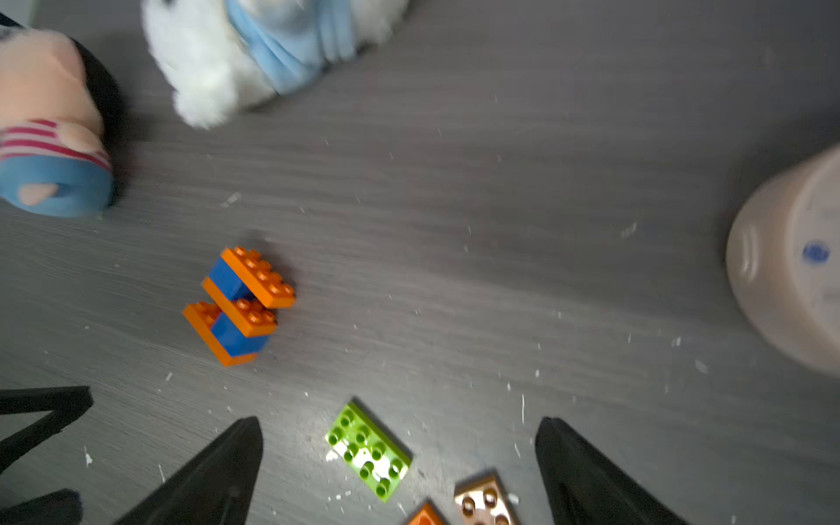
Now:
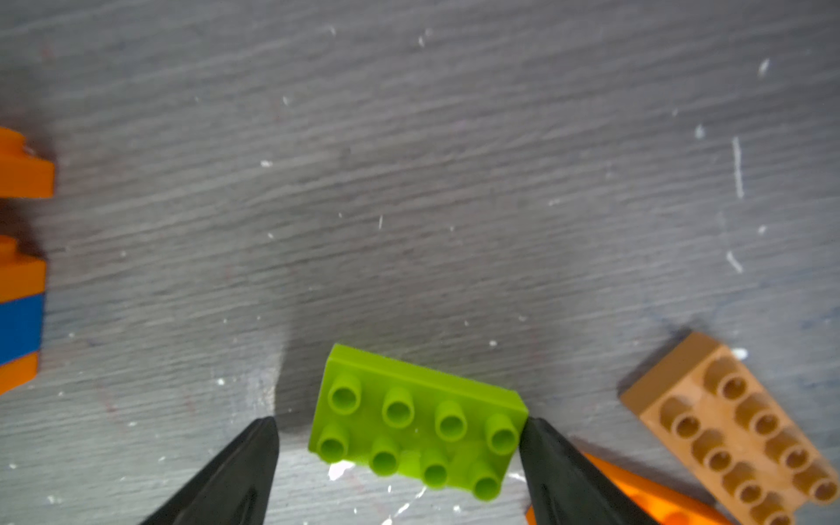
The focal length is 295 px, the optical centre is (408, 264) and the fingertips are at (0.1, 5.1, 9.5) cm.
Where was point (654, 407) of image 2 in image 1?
[460, 497]
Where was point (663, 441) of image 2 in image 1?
[460, 516]
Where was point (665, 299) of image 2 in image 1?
[483, 452]
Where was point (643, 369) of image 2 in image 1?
[467, 481]
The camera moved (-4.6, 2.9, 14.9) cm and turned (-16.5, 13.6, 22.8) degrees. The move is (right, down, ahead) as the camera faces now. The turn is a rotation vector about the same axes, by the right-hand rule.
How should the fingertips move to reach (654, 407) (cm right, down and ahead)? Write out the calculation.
Same point in image 1: (460, 497)
Lens distortion: small
With the camera's turn undone = (460, 497) rotated by (16.5, -13.6, -22.8) degrees = (444, 360)
Shift in x = 444 - 654 = -210 px
Pixels from centre = 444 - 408 = 36 px
Depth = (focal length · move right - pixels from centre · move ahead) / shift = (295 · (-4.6) - 36 · 14.9) / (-210) = (-1357 - 536.4) / (-210) = -1893.4 / (-210) = 9.0 cm
Right of the camera ≈ 7.6 cm
Down from the camera ≈ 4.1 cm
Offset = (right, down, depth) - fingertips = (7.6, 4.1, 9.0) - (0.1, 5.1, 9.5) = (7.5, -1.0, -0.5) cm
Would closing now pinch that exact spot? no
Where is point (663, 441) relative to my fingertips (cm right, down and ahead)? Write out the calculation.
Same point in image 1: (460, 516)
Lens distortion: small
With the camera's turn undone = (460, 516) rotated by (16.5, -13.6, -22.8) degrees = (449, 372)
Shift in x = 449 - 663 = -214 px
Pixels from centre = 449 - 408 = 41 px
Depth = (focal length · move right - pixels from centre · move ahead) / shift = (295 · (-4.6) - 41 · 14.9) / (-214) = (-1357 - 610.9) / (-214) = -1967.9 / (-214) = 9.2 cm
Right of the camera ≈ 8.0 cm
Down from the camera ≈ 5.2 cm
Offset = (right, down, depth) - fingertips = (8.0, 5.2, 9.2) - (0.1, 5.1, 9.5) = (7.9, 0.1, -0.3) cm
Would closing now pinch that exact spot? no
